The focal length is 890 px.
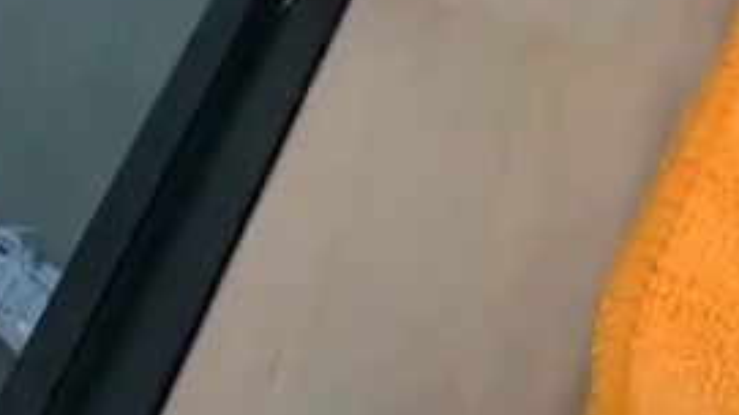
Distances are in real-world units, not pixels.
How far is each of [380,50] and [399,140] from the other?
0.016 m

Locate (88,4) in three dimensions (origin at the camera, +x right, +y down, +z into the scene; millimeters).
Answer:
(-259, -190, 957)

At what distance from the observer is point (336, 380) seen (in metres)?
0.112

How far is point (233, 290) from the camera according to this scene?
0.392 ft

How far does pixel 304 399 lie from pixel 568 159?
49 millimetres

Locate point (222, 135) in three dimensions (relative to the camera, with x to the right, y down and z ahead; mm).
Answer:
(-19, -9, 132)

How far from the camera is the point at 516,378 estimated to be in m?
0.109

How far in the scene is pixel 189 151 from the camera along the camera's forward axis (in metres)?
0.131

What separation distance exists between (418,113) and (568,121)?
0.021 metres

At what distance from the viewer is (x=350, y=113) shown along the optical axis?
0.131 meters

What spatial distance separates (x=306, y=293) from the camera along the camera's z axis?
0.118 meters

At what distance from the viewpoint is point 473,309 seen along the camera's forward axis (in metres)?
0.114

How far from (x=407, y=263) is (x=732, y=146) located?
48 millimetres

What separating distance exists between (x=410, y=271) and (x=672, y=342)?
35 mm

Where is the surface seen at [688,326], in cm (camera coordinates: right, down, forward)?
(4.1, 1.5, 10.7)

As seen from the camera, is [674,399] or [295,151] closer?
[674,399]

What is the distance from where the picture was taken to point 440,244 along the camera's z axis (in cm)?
12.0

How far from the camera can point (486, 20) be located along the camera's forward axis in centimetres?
13.7

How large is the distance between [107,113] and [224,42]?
2.568 feet
